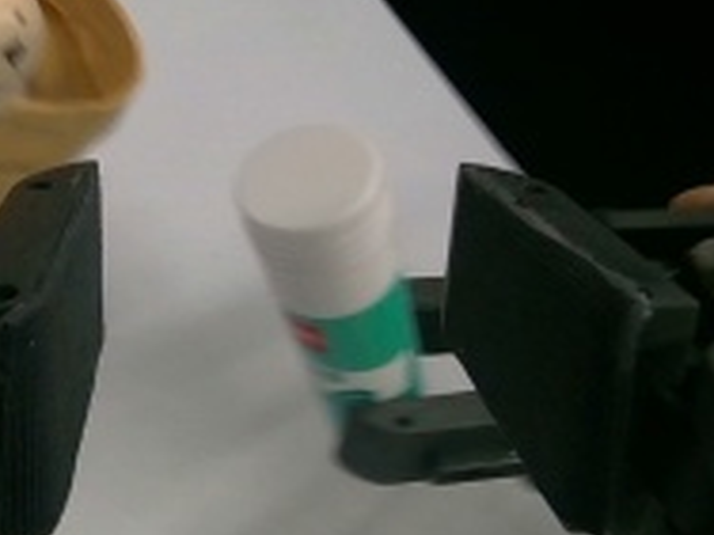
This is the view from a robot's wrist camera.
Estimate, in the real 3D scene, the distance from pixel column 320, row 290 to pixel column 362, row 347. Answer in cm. ~2 cm.
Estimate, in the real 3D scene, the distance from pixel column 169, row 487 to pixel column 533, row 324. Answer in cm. ~18 cm.
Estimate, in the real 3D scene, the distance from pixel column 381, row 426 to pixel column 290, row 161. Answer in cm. ~6 cm.
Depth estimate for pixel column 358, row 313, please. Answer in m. ~0.16 m.
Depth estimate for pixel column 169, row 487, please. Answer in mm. ~241 mm.
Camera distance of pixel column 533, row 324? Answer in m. ~0.09 m.
